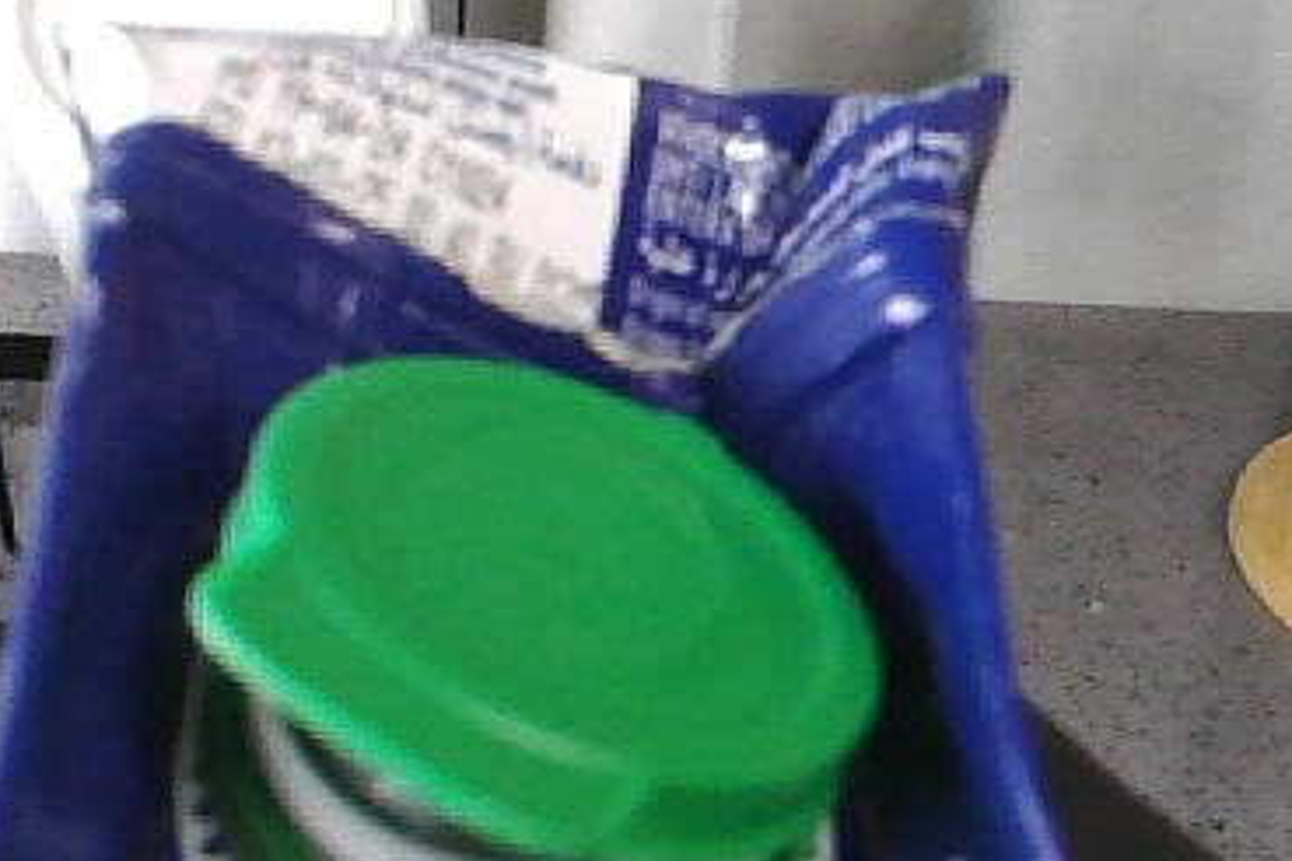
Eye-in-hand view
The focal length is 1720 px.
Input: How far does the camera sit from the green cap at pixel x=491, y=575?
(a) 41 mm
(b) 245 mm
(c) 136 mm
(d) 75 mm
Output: (d) 75 mm
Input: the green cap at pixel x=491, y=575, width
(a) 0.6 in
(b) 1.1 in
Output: (b) 1.1 in
